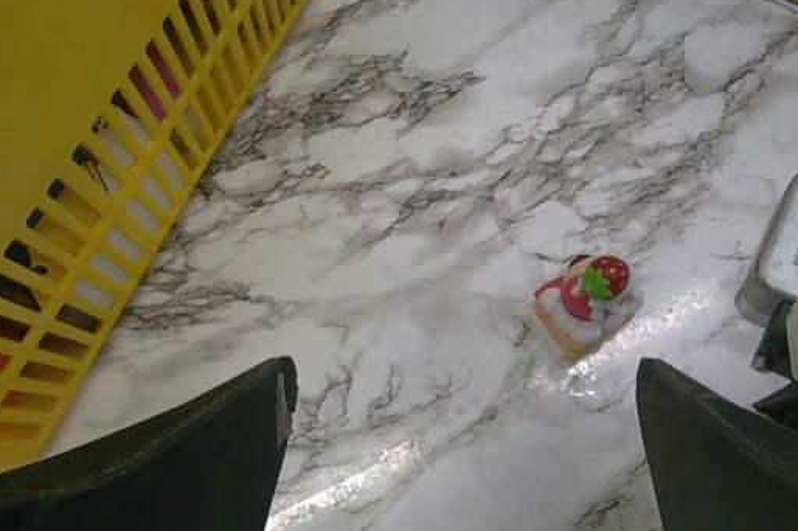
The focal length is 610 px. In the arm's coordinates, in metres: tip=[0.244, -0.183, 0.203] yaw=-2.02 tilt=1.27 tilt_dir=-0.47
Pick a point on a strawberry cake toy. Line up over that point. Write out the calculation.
Strawberry cake toy: at (590, 301)
Going straight down, the gripper lands at: (461, 468)
Error right in the image ~ 0.063 m
Error up in the image ~ 0.074 m
Image right, in the arm's axes = (cos(yaw), sin(yaw)) = (cos(-2.02), sin(-2.02)) = (-0.434, -0.901)
Image up, in the arm's axes = (-sin(yaw), cos(yaw)) = (0.901, -0.434)
Move = error right * image right + error up * image up = 0.063 * (-0.434, -0.901) + 0.074 * (0.901, -0.434) = (0.039, -0.089) m
New position = tip + move = (0.244, -0.183) + (0.039, -0.089) = (0.283, -0.272) m
Length of the move = sqrt(0.039**2 + (-0.089)**2) = 0.097 m
Lined up already (within 0.02 m)? 0.097 >= 0.02, so no
